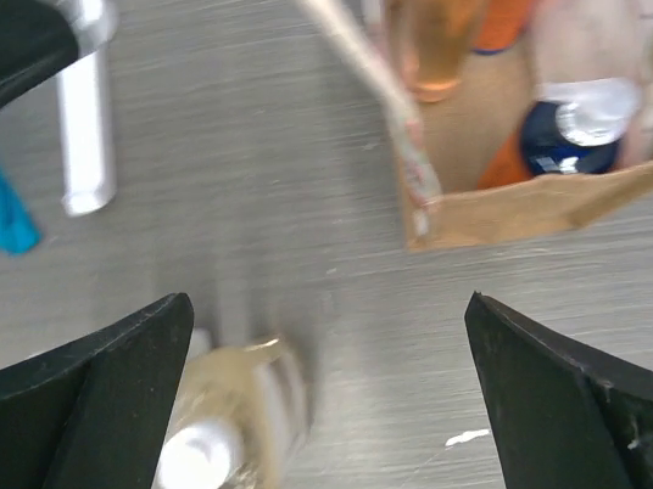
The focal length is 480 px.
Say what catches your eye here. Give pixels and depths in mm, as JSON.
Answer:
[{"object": "amber bottle", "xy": [225, 438], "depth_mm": 217}, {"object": "orange bottle", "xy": [557, 140], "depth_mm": 241}, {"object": "pinkish bottle", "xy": [436, 18], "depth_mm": 281}]

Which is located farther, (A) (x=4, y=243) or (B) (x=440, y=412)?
(A) (x=4, y=243)

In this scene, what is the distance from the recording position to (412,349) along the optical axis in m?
0.379

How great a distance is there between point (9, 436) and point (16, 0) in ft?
0.339

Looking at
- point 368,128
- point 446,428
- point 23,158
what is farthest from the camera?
point 23,158

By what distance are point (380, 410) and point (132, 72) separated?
369mm

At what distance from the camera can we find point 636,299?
1.198 ft

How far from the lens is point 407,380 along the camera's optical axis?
376 millimetres

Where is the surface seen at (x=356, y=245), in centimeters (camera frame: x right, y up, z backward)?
(2.5, -0.1, -39.5)

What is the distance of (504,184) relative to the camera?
0.296 meters

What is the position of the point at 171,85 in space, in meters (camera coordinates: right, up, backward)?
(-0.140, 0.143, -0.432)

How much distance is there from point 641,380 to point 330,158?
0.344 meters

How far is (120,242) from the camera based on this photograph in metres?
0.418

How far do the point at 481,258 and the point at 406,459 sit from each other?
0.169 meters

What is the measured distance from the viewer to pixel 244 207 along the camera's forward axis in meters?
0.410

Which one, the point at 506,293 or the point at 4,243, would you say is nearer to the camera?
the point at 506,293

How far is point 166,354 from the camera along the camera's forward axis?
0.429 feet

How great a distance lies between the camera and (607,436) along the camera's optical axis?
7.2 centimetres
